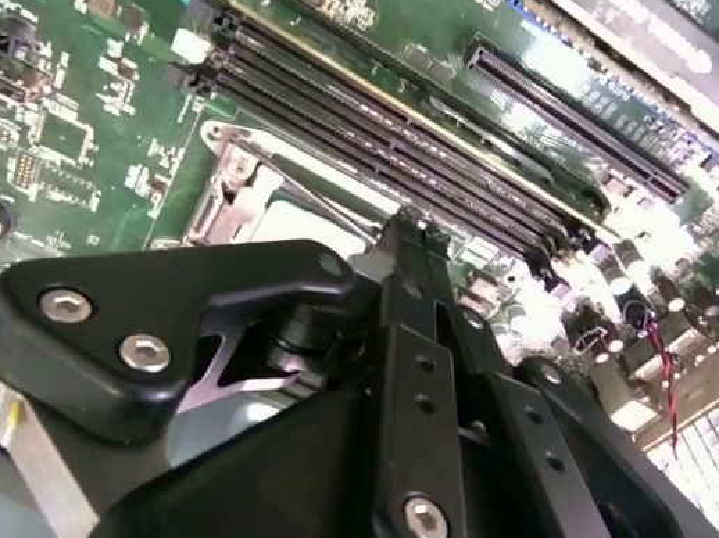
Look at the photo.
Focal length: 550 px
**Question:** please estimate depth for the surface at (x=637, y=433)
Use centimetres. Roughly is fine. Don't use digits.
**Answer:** Twenty-three centimetres.

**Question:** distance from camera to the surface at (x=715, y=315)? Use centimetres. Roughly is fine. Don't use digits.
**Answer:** Twenty-one centimetres.

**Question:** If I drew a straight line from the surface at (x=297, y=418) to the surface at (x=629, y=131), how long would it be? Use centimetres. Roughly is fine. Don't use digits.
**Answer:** Sixteen centimetres.

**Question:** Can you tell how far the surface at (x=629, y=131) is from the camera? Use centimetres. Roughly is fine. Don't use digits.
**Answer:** Eighteen centimetres.

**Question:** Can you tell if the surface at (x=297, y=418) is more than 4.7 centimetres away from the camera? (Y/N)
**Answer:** Y.

